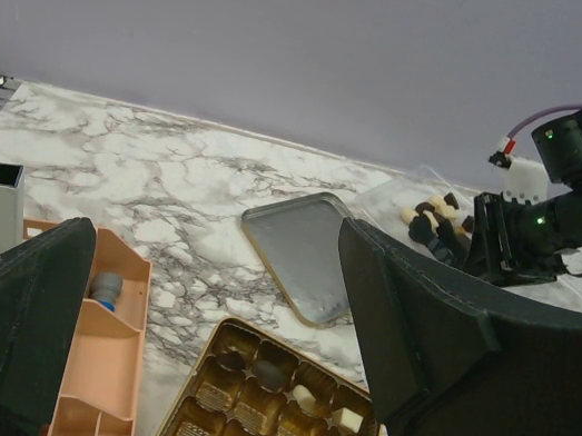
Does the peach organizer @ (x=96, y=360) lie closer than 0.2 m to the tips of the claw?

no

